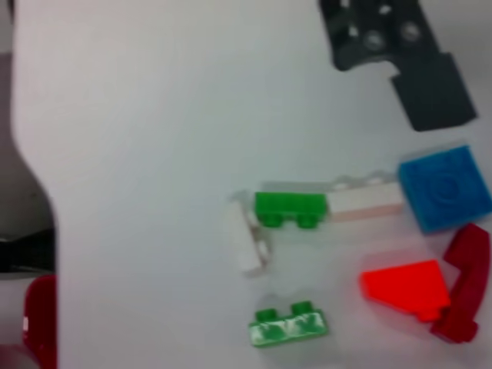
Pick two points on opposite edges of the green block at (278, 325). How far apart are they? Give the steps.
Physical size ≈ 3.2 cm
Edge pixels: (249, 331), (323, 316)
Size in pixels = √((323 - 249)² + (331 - 316)²) = 76 px
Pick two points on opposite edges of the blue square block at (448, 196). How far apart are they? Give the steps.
Physical size ≈ 3.2 cm
Edge pixels: (430, 156), (461, 224)
Size in pixels = √((461 - 430)² + (224 - 156)²) = 75 px
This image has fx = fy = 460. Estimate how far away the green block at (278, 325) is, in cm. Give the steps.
Distance from the camera = focal length · physical size / size in pixels = 460 · 3.2 / 76 = 19.4 cm
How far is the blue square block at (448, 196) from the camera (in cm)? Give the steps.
Distance from the camera = focal length · physical size / size in pixels = 460 · 3.2 / 75 = 19.6 cm
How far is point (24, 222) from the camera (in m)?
0.926
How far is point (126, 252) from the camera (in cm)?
22.2
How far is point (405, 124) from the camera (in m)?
0.227
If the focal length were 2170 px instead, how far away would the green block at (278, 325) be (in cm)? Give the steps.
Distance from the camera = focal length · physical size / size in pixels = 2170 · 3.2 / 76 = 91.4 cm
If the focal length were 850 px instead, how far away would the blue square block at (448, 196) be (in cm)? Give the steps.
Distance from the camera = focal length · physical size / size in pixels = 850 · 3.2 / 75 = 36.3 cm
